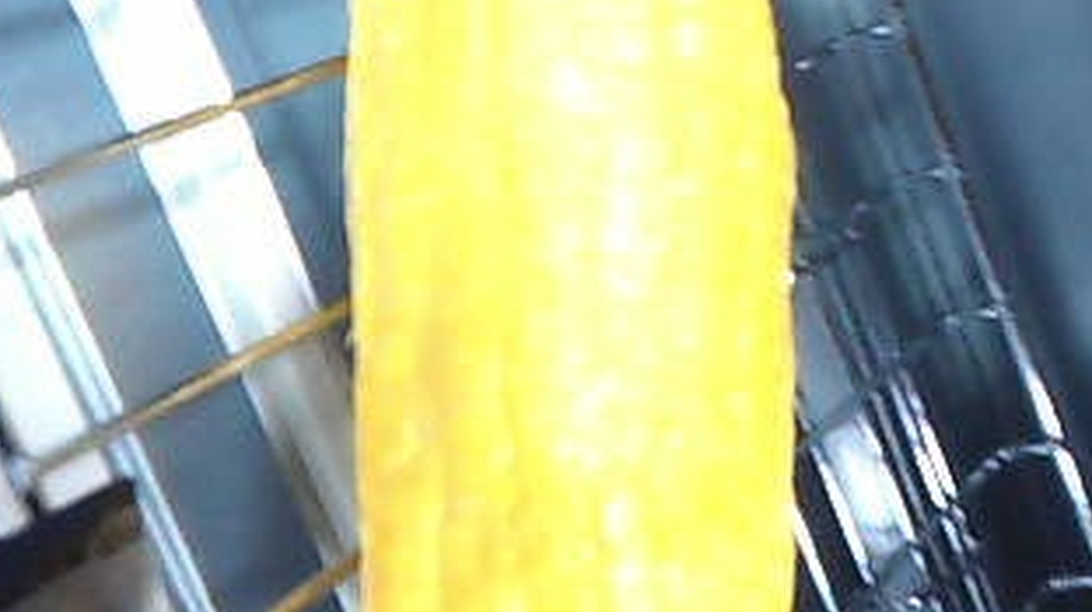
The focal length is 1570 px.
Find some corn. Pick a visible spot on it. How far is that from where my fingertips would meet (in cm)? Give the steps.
Where the fingertips would meet: at (653, 522), depth ≈ 13.4 cm
Corn: at (568, 470), depth ≈ 11.5 cm
Forward = object depth − fingertip depth = 11.5 − 13.4 = -1.9 cm
Right of the fingertips ≈ -0.6 cm
Down from the fingertips ≈ -0.7 cm
Straight-line distance = √(forward² + right² + down²) = √((-1.9)² + (-0.6)² + (-0.7)²) = 2.1 cm
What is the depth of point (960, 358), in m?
0.315
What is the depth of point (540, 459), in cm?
11.5
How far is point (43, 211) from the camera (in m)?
0.198
